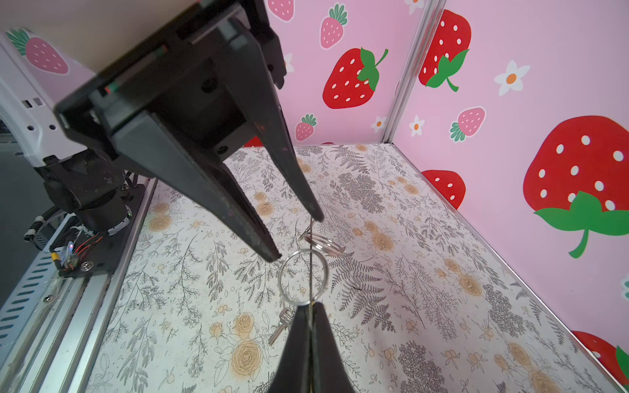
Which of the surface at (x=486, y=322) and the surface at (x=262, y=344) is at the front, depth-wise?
The surface at (x=262, y=344).
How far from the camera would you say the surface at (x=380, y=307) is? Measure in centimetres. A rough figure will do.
Approximately 37 cm.
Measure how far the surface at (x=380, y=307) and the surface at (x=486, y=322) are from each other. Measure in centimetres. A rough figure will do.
Approximately 19 cm.
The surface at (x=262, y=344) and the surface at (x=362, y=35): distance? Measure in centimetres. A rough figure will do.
Approximately 72 cm.
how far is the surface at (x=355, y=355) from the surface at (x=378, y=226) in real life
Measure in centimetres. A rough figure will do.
Approximately 25 cm.
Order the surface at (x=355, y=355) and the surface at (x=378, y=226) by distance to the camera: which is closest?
The surface at (x=355, y=355).
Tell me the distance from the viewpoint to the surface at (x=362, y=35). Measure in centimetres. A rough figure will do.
Approximately 62 cm.
